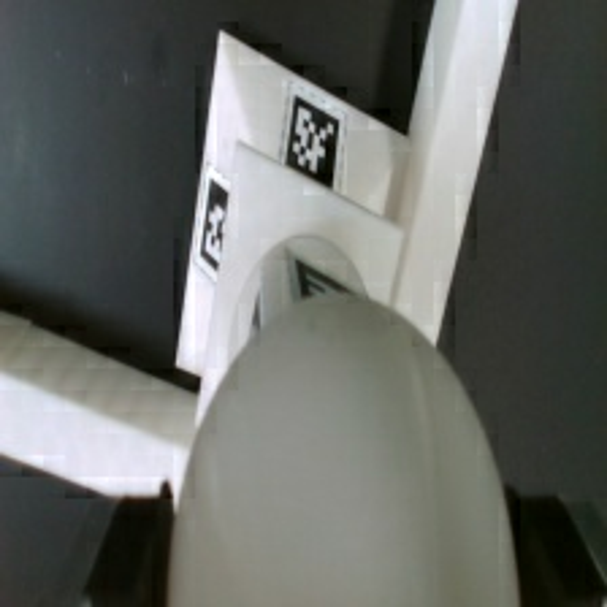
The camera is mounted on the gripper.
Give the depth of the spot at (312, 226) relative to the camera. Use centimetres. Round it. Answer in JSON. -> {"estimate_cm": 14}
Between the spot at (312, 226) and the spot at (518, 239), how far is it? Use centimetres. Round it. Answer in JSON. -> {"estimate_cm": 12}
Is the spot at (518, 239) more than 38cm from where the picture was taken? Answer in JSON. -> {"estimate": false}
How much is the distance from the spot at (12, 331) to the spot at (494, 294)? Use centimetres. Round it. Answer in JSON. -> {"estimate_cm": 22}
